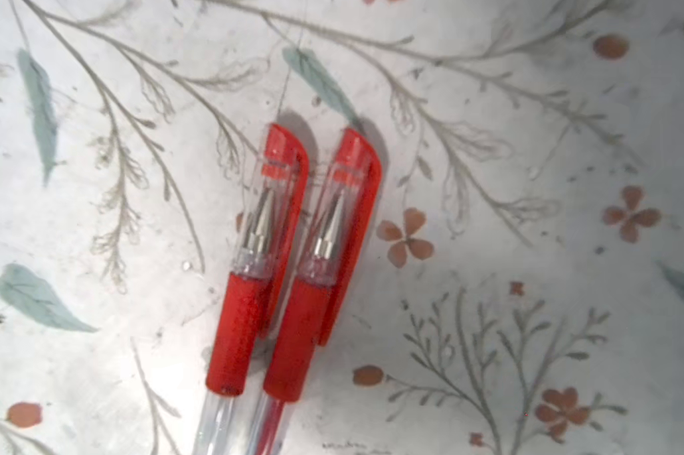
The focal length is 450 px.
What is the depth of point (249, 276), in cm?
11.3
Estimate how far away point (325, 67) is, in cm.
11.4
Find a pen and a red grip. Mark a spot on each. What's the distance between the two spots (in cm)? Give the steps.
Pen: at (268, 227), depth ≈ 11.3 cm
Red grip: at (246, 291), depth ≈ 11.2 cm
Difference across the image ≈ 1.6 cm
Depth difference = 11.3 - 11.2 = 0.1 cm
Straight-line distance = √(difference across the image² + depth difference²) = √(1.6² + 0.1²) = 1.6 cm
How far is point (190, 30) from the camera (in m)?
0.117
